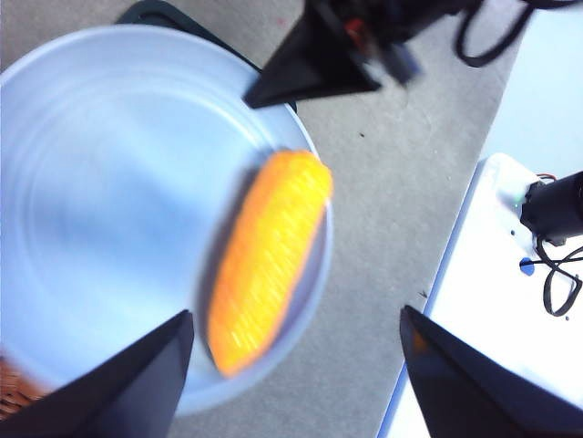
Question: Nearest to the fingers out of the basket at pixel (11, 395) and the plate at pixel (110, 210)?
Answer: The plate

Question: Could you estimate how far the corn at pixel (269, 256) is from the fingertips of the gripper?
Answer: 13.2 centimeters

